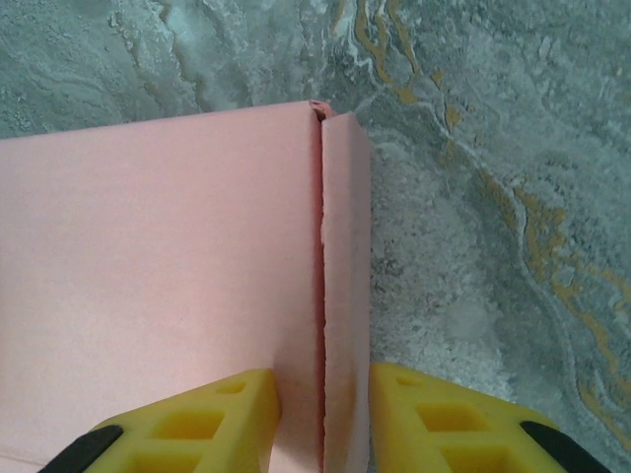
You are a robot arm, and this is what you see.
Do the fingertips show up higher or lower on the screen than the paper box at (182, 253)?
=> lower
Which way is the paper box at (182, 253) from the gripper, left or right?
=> left
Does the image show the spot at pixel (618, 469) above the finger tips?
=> no
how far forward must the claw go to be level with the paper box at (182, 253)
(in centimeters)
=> 1.8 cm
